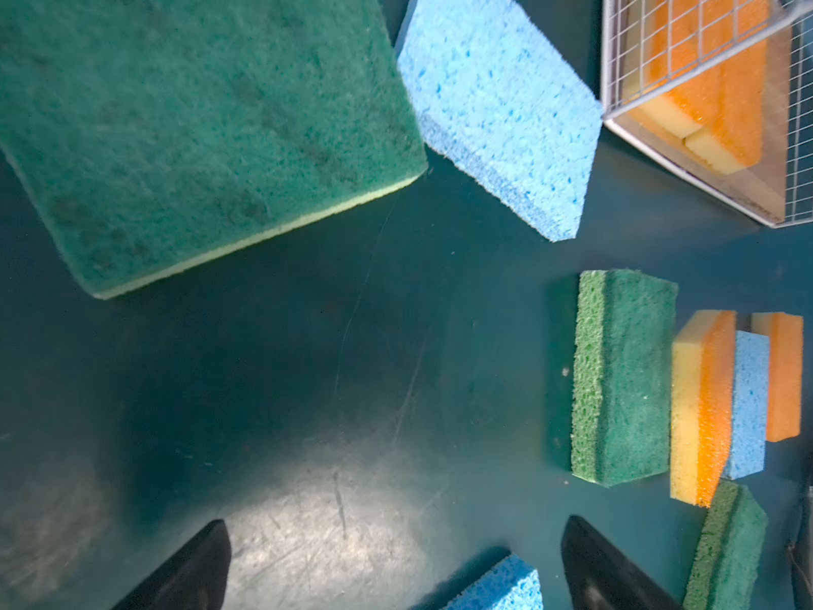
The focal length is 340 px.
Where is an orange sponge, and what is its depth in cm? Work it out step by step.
Location: (776, 325)
Edge pixels: (777, 312), (777, 440)
Size in pixels = 440 - 312 = 128 px
Physical size ≈ 11.3 cm
Depth = focal length × physical size / size in pixels = 340 × 11.3 / 128 = 30.0 cm
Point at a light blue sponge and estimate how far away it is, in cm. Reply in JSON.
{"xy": [508, 113], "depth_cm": 15.2}
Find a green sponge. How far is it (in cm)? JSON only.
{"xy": [190, 125], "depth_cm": 9.1}
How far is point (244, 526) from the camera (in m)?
0.12
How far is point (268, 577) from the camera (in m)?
0.12
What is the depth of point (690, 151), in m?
0.23
